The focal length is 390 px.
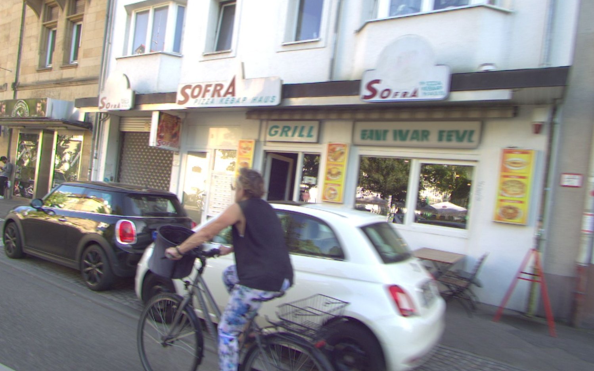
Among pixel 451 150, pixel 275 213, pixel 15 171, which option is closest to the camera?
pixel 275 213

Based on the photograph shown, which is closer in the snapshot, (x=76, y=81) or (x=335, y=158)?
(x=335, y=158)

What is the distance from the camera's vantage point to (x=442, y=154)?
739 cm

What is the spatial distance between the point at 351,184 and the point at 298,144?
1615 mm

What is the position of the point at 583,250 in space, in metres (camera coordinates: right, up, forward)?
(4.34, -0.96, 6.08)

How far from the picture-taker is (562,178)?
6.35 meters

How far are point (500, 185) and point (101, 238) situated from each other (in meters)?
6.29

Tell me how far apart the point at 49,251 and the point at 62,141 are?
1027cm

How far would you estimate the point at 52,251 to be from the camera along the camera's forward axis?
575 cm

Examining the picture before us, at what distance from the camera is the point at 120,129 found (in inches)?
505

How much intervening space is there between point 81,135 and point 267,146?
790 cm

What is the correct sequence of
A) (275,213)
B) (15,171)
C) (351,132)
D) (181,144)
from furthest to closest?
(15,171)
(181,144)
(351,132)
(275,213)

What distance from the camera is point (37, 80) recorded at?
15.3 meters

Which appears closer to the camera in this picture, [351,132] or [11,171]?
[351,132]

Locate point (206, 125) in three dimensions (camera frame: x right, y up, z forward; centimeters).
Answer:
(-243, 155, 1049)

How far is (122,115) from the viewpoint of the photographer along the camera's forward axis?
12492mm

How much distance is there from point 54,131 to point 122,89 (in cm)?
635

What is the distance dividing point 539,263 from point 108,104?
10565mm

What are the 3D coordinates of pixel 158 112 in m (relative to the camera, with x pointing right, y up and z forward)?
(-3.92, 1.99, 11.06)

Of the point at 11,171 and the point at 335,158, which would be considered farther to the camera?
the point at 11,171

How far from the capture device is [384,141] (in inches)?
310

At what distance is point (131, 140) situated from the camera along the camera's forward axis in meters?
13.3

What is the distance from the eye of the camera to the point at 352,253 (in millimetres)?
3409
